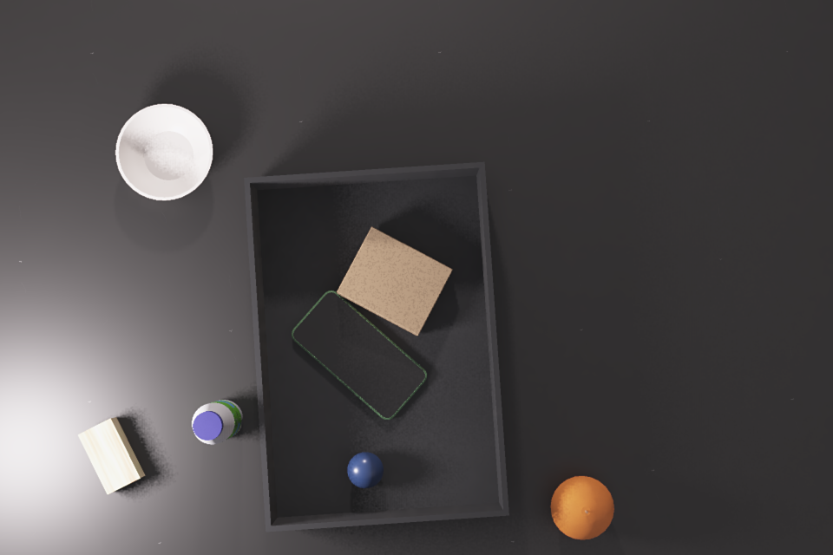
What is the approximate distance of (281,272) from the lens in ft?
5.153

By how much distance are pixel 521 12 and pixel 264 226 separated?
38.0 centimetres

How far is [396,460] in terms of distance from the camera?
156.1 centimetres

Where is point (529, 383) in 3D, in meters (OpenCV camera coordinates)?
(0.127, 0.120, 1.569)

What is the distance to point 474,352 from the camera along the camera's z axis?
156.7 cm

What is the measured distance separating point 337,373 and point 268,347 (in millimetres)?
84

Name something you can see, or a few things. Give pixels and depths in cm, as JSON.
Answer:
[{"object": "phone", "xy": [359, 355], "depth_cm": 155.8}, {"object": "bottle", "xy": [217, 421], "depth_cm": 143.9}]

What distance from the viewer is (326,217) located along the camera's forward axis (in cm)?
157.4

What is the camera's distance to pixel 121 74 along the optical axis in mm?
1583

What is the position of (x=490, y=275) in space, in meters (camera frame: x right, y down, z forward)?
(0.080, -0.002, 1.499)

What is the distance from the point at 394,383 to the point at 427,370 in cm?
4.0

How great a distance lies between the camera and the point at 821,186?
1580 mm

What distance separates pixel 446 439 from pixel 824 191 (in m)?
0.512

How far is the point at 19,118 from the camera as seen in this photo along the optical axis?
1.581 metres

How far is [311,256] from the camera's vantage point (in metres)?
1.572
